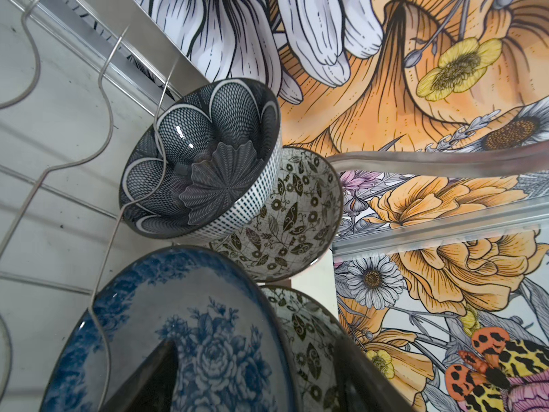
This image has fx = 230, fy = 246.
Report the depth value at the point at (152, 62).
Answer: About 7.0 in
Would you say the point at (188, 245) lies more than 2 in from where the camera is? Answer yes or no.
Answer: Yes
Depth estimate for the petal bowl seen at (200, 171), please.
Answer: About 7.3 in
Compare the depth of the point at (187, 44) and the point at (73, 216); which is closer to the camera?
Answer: The point at (73, 216)
